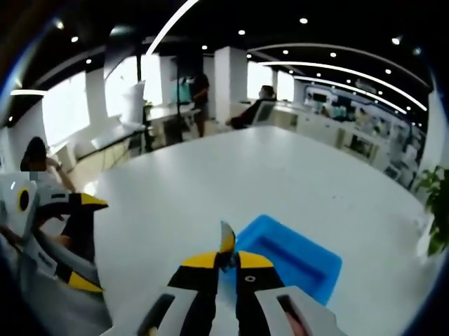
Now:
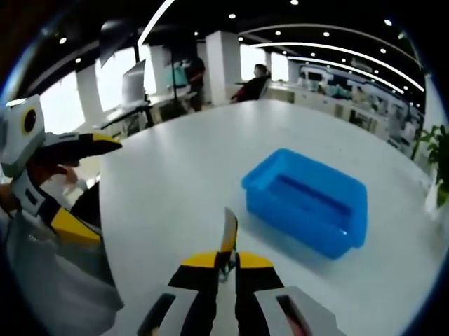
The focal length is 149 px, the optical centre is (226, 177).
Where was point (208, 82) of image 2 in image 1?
[213, 99]
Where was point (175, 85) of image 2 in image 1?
[179, 101]
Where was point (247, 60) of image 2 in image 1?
[253, 78]
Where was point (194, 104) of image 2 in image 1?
[197, 119]
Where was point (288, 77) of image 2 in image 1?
[293, 97]
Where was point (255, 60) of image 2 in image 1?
[261, 78]
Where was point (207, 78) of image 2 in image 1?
[212, 94]
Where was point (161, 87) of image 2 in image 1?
[167, 99]
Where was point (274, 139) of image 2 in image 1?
[266, 185]
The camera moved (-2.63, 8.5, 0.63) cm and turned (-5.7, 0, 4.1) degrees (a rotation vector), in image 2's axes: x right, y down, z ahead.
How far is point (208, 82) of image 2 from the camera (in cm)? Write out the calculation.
Match in image 1: (213, 99)
Lens distortion: too large to triangulate
Depth by eye ≈ 358.4 cm
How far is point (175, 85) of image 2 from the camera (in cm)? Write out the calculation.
Match in image 1: (179, 101)
Lens distortion: too large to triangulate
Depth by eye ≈ 140.1 cm
